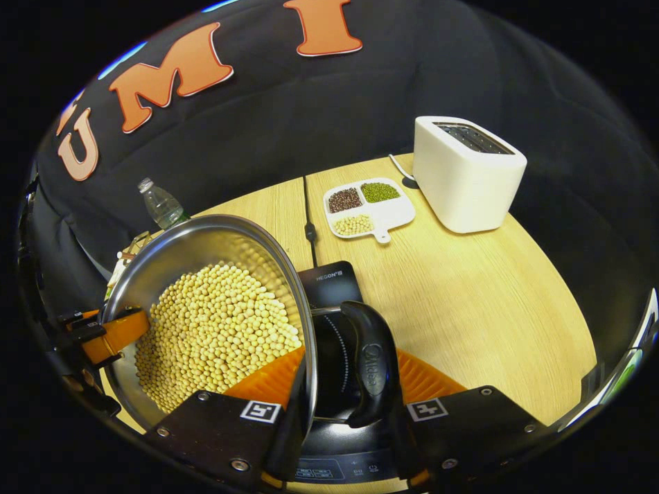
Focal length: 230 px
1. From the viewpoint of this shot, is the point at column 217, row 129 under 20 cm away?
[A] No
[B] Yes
A
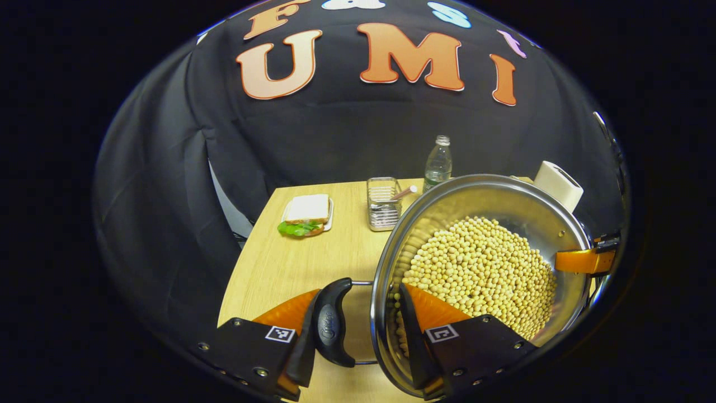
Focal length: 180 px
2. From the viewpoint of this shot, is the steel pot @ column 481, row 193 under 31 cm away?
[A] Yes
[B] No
A
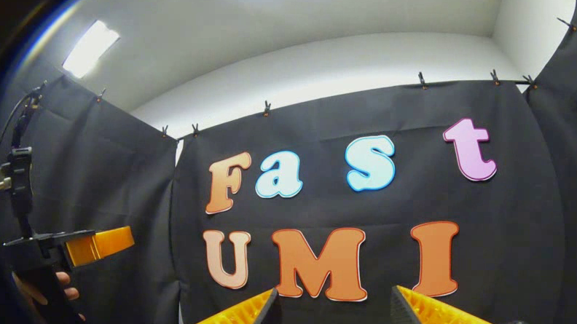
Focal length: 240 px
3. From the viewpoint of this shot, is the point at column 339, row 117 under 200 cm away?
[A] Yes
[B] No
A
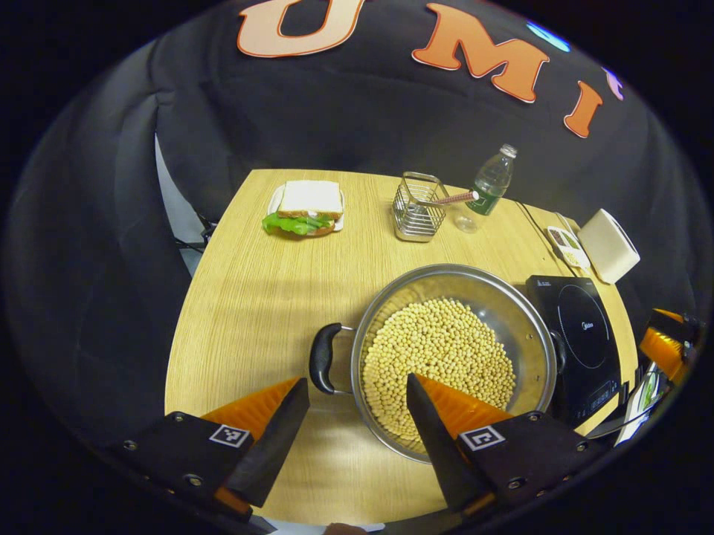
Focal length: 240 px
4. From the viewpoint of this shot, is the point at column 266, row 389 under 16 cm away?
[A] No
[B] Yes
B
